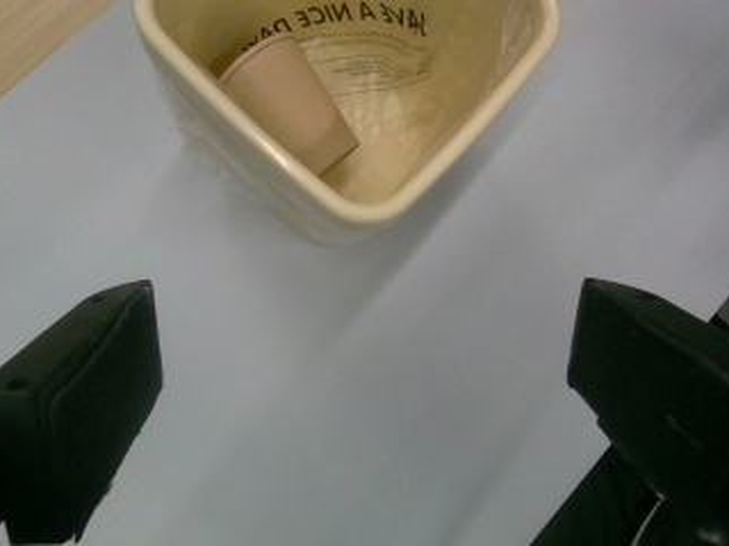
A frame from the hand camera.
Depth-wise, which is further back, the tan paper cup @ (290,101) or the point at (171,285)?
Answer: the point at (171,285)
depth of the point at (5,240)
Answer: approx. 12.4in
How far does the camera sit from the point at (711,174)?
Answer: approx. 16.7in
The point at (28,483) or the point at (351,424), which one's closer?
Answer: the point at (28,483)
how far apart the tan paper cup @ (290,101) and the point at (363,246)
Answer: approx. 4.7in
